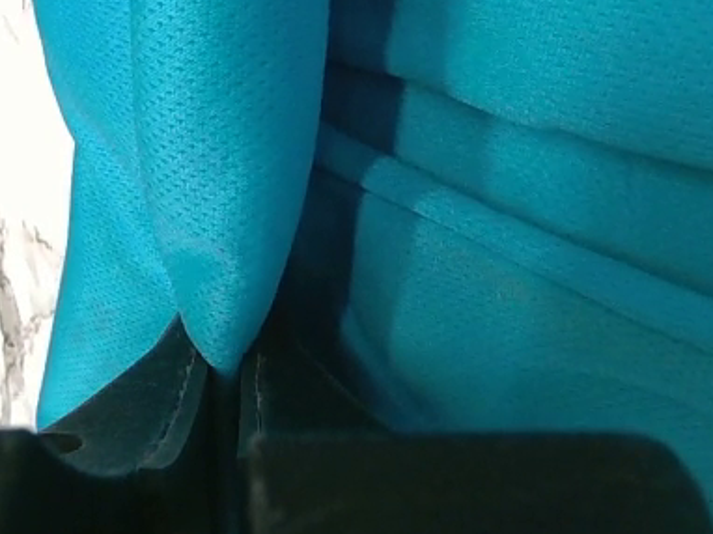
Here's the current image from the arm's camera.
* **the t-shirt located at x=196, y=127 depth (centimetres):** 9.2
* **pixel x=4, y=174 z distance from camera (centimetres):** 19.9
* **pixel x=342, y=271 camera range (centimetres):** 12.7
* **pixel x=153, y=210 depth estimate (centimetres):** 10.1
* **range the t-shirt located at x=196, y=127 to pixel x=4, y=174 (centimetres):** 13.4
